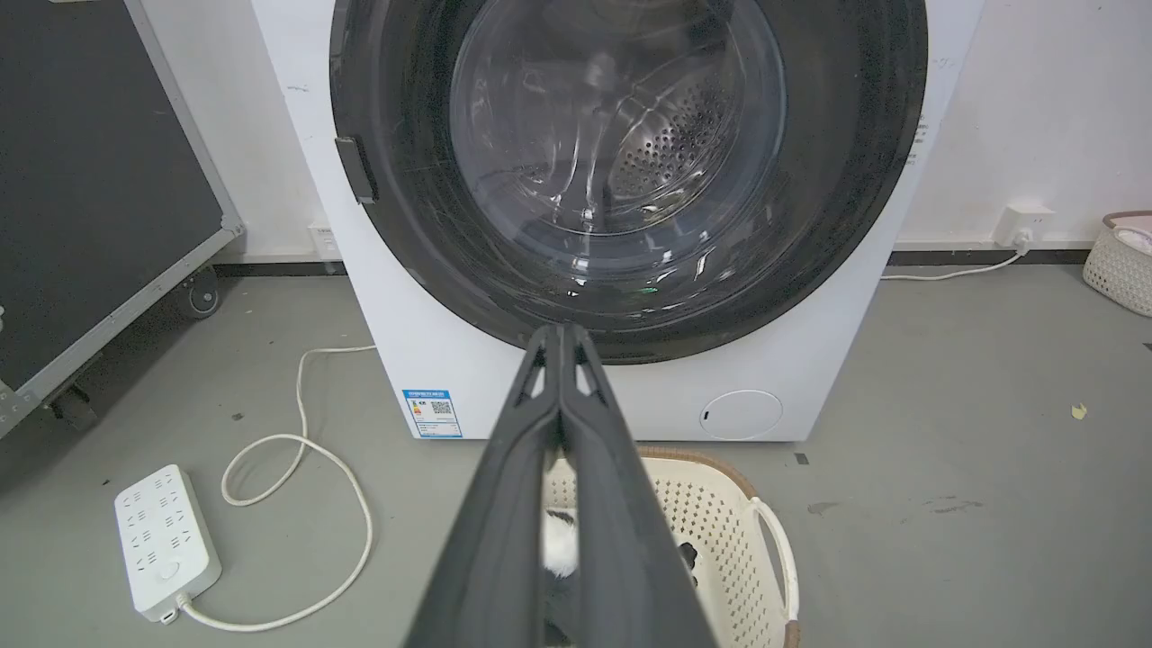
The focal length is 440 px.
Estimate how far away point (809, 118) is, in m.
0.352
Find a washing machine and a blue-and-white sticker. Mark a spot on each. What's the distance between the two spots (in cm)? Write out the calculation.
Washing machine: at (630, 163), depth ≈ 44.8 cm
Blue-and-white sticker: at (429, 401), depth ≈ 62.4 cm
Offset in the image plane ≈ 38.3 cm
Depth offset = 62.4 - 44.8 = 17.6 cm
Distance = √(offset in the image plane² + depth offset²) = √(38.3² + 17.6²) = 42.2 cm
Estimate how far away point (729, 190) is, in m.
0.447
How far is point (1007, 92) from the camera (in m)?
0.800
